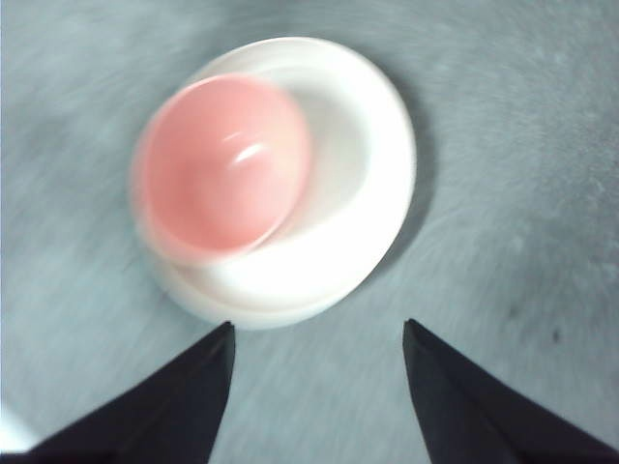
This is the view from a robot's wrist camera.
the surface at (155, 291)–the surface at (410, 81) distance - 242 mm
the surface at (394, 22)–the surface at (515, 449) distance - 307 mm
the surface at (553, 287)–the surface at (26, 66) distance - 504 mm
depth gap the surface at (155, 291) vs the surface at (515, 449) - 267 mm
